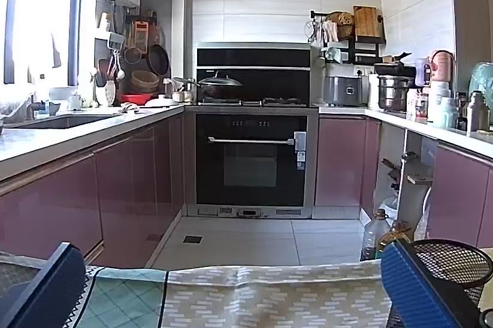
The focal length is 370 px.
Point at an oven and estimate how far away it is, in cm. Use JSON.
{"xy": [254, 155], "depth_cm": 250.4}
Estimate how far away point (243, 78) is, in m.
2.825
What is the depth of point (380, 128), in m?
2.186
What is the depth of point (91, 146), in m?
1.127
